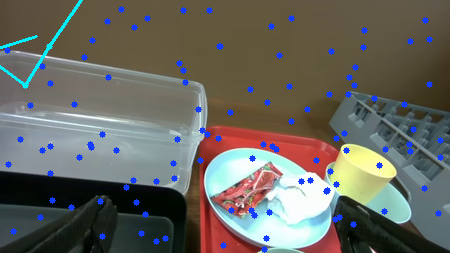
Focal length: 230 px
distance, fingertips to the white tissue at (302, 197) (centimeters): 24
